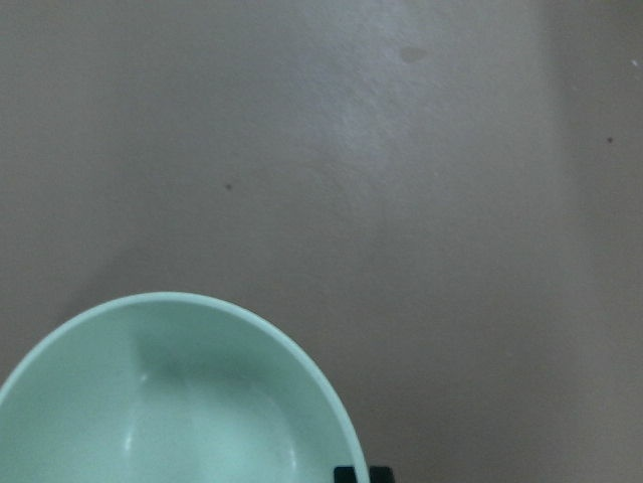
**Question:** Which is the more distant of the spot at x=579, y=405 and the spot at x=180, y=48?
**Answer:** The spot at x=180, y=48

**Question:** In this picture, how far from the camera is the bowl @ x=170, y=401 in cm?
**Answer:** Approximately 20.0 centimetres

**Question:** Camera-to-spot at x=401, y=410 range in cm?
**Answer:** Approximately 20.3 centimetres

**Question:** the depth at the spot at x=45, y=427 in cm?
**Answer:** Approximately 17.9 centimetres

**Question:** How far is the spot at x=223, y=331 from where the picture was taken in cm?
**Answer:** Approximately 19.4 centimetres

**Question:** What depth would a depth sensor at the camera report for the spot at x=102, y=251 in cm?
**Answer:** Approximately 21.6 centimetres

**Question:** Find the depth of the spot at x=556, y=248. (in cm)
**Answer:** Approximately 21.4 centimetres

